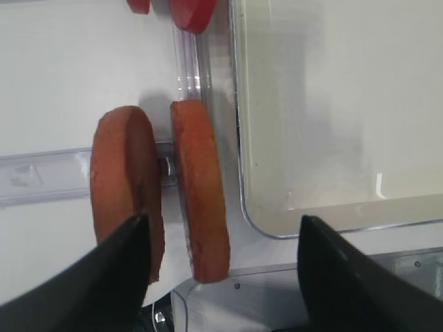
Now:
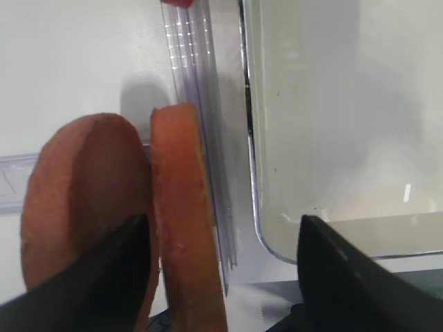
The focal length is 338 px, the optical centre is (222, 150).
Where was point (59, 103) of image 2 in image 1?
[89, 108]
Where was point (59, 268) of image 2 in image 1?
[118, 189]
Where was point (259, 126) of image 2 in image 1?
[243, 129]
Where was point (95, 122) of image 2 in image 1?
[132, 107]
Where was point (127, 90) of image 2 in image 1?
[144, 99]
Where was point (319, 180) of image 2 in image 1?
[289, 173]
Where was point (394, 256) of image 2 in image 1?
[346, 231]
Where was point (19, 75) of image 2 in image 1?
[60, 86]
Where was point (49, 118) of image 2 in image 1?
[80, 120]
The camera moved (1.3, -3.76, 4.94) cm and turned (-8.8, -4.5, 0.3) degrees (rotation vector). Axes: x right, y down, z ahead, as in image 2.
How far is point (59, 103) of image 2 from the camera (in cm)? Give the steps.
Same point in image 1: (89, 108)
Lens distortion: small
Corrected for the turn = (89, 108) rotated by (8.8, 4.5, -0.3) degrees = (115, 56)
Parallax in x = 115 − 59 = 56 px
Pixels from centre = 115 − 222 = -107 px
Depth = (focal length × move right − pixels from centre × move ahead) ÷ parallax = (338 × 1.3 − (-107) × 4.94) ÷ 56 = (439.4 − (-528.58)) ÷ 56 = 967.98 ÷ 56 = 17.3 cm
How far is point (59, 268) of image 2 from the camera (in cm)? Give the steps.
Same point in image 1: (118, 189)
Lens distortion: small
Corrected for the turn = (118, 189) rotated by (8.8, 4.5, -0.3) degrees = (147, 137)
Parallax in y = 137 − 268 = -131 px
Pixels from centre = 137 − 150 = -13 px
Depth = (focal length × move down − pixels from centre × move ahead) ÷ parallax = (338 × (-3.76) − (-13) × 4.94) ÷ (-131) = (-1270.88 − (-64.22)) ÷ (-131) = -1206.66 ÷ (-131) = 9.2 cm
